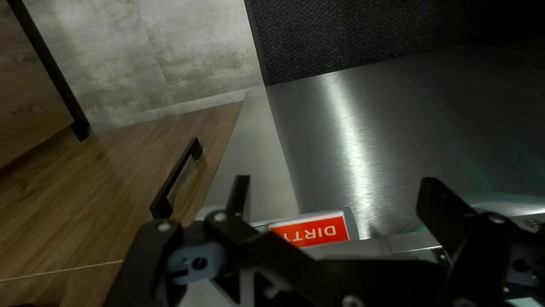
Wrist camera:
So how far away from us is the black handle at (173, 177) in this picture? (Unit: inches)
18.8
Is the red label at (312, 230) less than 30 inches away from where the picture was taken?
yes
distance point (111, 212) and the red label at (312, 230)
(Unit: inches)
13.6
